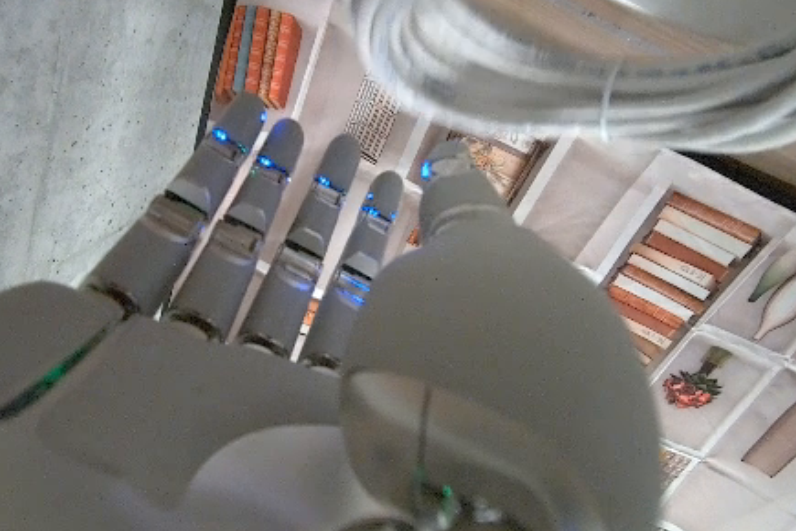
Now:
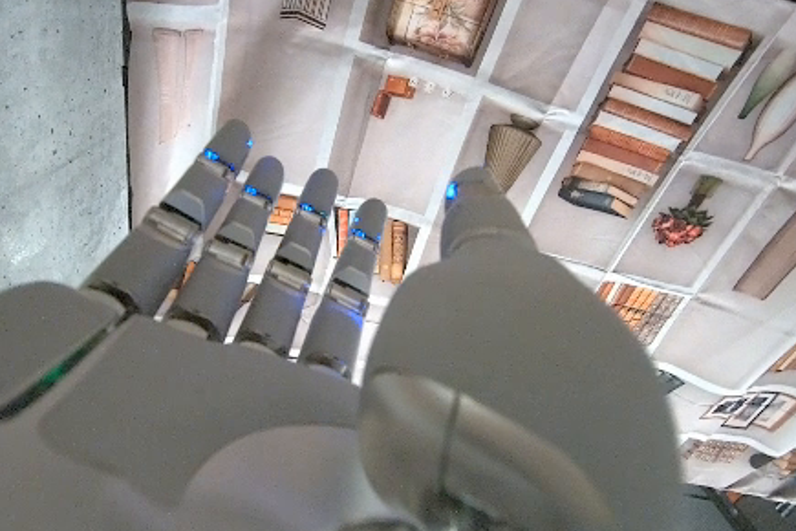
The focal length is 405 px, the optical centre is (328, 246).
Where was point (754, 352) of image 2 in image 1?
[764, 530]
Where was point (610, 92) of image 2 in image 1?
[629, 259]
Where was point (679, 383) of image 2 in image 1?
out of view
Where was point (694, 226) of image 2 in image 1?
[704, 392]
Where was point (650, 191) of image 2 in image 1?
[663, 353]
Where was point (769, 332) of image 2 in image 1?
[779, 511]
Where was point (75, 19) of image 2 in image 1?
[154, 111]
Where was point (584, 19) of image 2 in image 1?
[610, 194]
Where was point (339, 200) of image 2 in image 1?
hidden
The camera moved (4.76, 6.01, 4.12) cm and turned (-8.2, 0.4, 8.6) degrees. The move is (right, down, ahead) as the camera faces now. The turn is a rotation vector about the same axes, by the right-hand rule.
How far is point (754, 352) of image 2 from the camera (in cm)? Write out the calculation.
In image 1: (764, 530)
Lens distortion: small, but non-square pixels can throw off triangulation
Depth by eye ≈ 75.5 cm
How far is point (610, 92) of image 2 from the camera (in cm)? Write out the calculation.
In image 1: (629, 259)
Lens distortion: small, but non-square pixels can throw off triangulation
Depth by eye ≈ 55.8 cm
